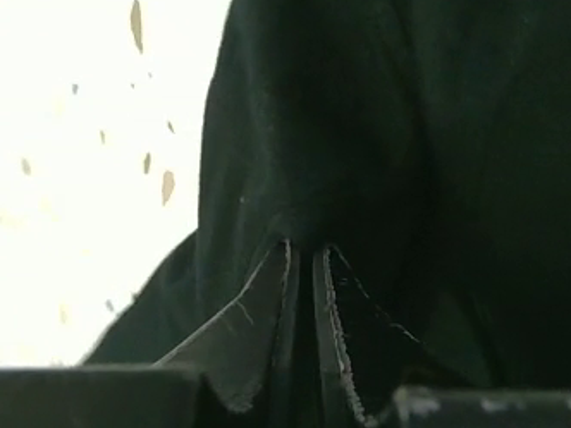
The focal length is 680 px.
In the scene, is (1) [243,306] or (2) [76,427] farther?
(1) [243,306]

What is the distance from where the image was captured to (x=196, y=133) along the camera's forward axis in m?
0.260

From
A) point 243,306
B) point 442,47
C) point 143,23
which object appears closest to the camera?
point 243,306

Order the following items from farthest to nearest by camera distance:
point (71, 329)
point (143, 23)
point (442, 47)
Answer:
point (71, 329), point (143, 23), point (442, 47)

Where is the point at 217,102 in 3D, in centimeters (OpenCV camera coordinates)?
(-1.7, -2.8, 16.7)

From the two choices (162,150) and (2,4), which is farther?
(2,4)

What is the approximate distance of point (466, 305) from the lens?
148mm

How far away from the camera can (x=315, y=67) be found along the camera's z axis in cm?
14.5

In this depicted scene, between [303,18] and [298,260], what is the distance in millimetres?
53

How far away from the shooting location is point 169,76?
272mm

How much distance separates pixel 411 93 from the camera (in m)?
0.142

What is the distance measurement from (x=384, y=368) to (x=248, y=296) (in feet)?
0.111

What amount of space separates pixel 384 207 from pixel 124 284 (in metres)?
0.234

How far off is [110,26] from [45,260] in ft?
0.684

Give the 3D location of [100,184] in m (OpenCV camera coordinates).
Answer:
(-0.096, -0.016, 0.356)

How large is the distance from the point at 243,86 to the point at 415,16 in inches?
1.67

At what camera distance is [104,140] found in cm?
34.2

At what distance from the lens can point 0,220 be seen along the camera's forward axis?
1.822ft

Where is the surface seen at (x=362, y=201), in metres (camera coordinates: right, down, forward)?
(0.016, -0.003, 0.140)

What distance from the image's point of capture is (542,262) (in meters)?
0.130

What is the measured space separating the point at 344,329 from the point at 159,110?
0.209 m

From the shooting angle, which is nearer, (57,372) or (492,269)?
(57,372)

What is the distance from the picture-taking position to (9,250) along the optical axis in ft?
1.795
